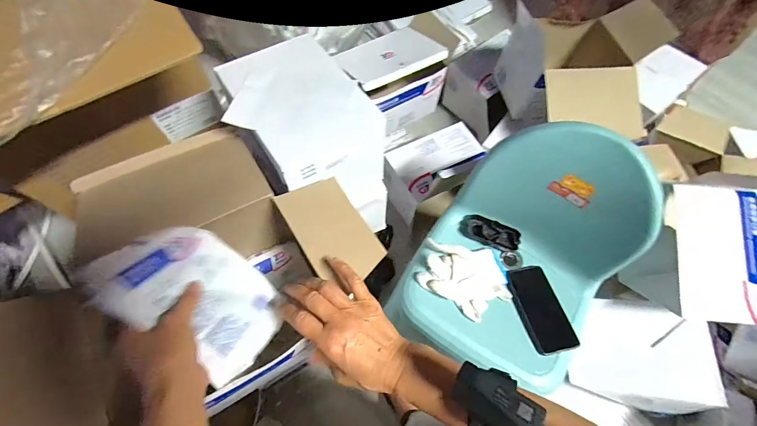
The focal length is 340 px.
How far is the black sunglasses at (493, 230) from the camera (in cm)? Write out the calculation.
Endpoints: (460, 222), (520, 243)
Real size ≈ 13.3 cm
Size in pixels = √((520 − 460)² + (243 − 222)²) = 64 px
Distance = focal length × real size / size in pixels = 340 × 13.3 / 64 = 70.7 cm
